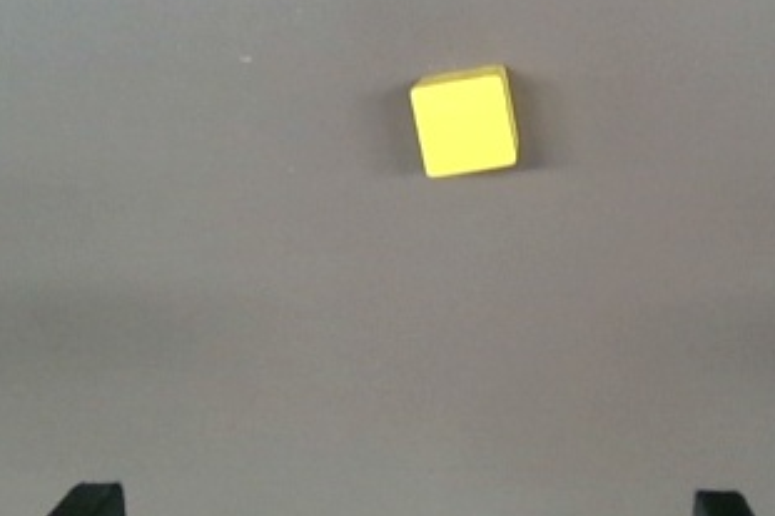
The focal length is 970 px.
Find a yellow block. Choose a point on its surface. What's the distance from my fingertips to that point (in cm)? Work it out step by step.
Where the fingertips would meet: pixel (418, 514), depth ≈ 16.4 cm
Yellow block: pixel (467, 133), depth ≈ 51.7 cm
Forward = object depth - fingertip depth = 51.7 - 16.4 = 35.3 cm
Right of the fingertips ≈ 0.3 cm
Down from the fingertips ≈ -7.6 cm
Total distance = sqrt(forward^2 + right^2 + down^2) = sqrt(35.3^2 + 0.3^2 + (-7.6)^2) = 36.1 cm
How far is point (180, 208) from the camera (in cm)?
58.9
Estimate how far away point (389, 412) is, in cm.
61.0
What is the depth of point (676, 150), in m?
0.561
